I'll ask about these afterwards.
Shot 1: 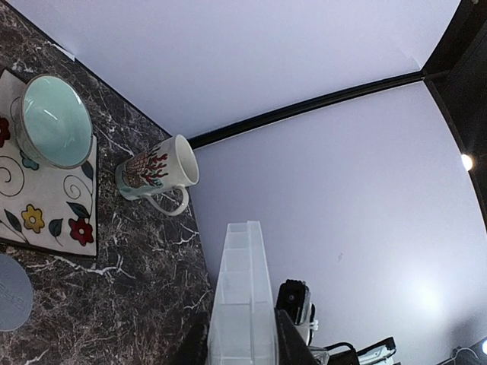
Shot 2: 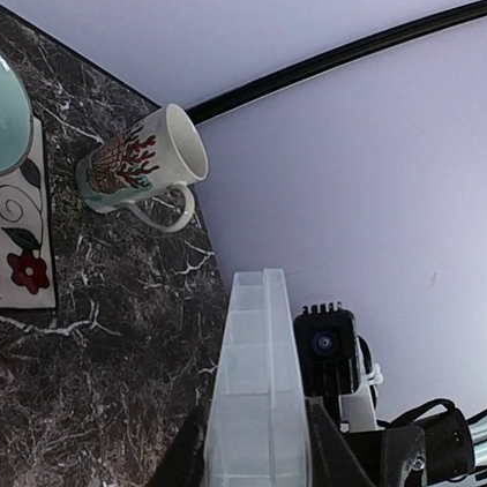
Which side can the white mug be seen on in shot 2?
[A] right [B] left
B
